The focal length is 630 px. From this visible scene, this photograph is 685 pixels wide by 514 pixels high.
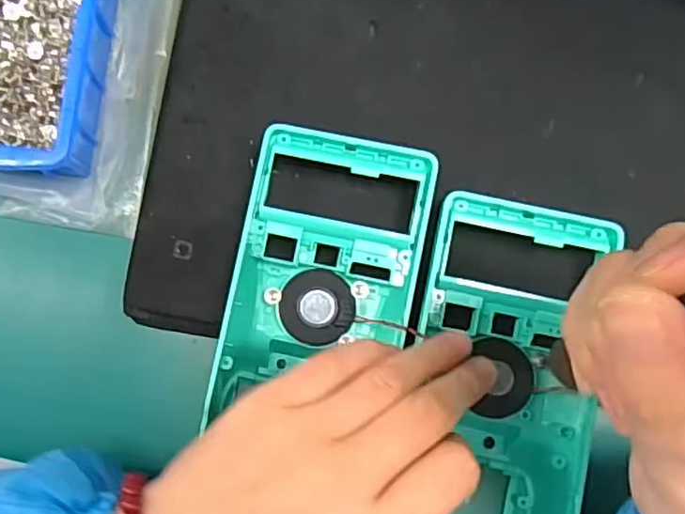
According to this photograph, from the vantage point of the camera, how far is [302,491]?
21.7cm

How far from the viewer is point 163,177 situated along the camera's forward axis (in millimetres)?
306

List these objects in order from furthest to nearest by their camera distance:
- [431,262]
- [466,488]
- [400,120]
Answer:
[400,120], [431,262], [466,488]

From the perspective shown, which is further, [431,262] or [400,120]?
[400,120]

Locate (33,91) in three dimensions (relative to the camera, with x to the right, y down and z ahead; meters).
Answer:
(-0.161, -0.086, 0.310)

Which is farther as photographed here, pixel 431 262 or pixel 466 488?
pixel 431 262

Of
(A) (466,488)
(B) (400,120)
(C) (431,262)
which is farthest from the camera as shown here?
(B) (400,120)

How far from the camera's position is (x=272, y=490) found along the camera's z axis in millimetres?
219

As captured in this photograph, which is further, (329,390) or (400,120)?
(400,120)

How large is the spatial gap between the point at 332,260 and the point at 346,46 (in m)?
0.111

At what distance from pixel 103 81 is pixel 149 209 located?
0.083m

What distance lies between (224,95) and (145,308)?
0.369 feet

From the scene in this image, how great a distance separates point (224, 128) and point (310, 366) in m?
0.133

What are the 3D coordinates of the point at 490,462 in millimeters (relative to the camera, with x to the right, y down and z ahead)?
(71, 102, 319)

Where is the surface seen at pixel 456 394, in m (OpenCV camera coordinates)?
(0.043, 0.054, 0.252)

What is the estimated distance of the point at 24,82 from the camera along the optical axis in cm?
30.9

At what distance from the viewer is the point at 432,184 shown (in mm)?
289

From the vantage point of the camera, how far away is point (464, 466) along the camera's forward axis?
0.231 meters

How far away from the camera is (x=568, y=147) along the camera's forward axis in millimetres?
326

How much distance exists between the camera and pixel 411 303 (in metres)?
0.283

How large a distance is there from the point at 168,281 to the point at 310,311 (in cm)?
7.2

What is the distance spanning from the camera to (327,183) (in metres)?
0.310

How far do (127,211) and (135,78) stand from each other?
0.240ft
